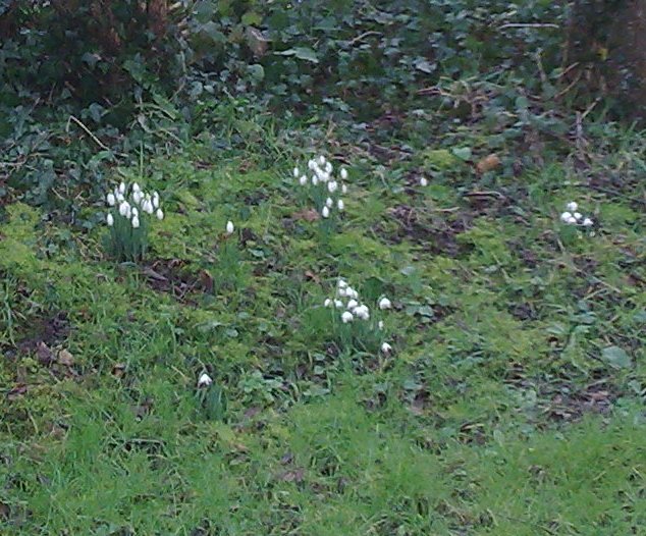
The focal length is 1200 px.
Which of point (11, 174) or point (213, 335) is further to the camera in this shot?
point (11, 174)

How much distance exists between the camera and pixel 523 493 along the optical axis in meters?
4.04

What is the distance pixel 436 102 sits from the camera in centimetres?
687

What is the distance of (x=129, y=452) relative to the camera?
14.0ft

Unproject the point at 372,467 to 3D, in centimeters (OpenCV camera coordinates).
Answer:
(17, 69, 417)

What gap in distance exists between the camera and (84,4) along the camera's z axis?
6.30 m

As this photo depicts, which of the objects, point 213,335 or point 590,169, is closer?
point 213,335

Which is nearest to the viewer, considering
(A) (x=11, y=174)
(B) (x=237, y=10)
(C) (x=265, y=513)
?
(C) (x=265, y=513)

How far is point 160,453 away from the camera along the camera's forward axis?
4.28 m

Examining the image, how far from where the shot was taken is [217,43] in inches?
272

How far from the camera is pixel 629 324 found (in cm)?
504

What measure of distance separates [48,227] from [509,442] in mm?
2387

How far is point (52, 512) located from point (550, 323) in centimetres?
222

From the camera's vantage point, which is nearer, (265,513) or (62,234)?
(265,513)

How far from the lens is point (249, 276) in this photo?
17.2ft

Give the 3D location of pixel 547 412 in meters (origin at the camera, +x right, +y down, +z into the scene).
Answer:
(0.84, 0.54, 4.52)

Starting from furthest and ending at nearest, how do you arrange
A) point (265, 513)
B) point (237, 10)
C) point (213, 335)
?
point (237, 10) → point (213, 335) → point (265, 513)

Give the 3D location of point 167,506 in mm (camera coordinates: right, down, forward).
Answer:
(-516, 793, 4000)

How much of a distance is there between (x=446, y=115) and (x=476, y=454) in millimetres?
2955

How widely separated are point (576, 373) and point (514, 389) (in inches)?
11.0

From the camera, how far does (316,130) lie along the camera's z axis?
21.3ft

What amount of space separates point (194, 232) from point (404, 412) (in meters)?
1.54

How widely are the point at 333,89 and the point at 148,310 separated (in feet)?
8.12
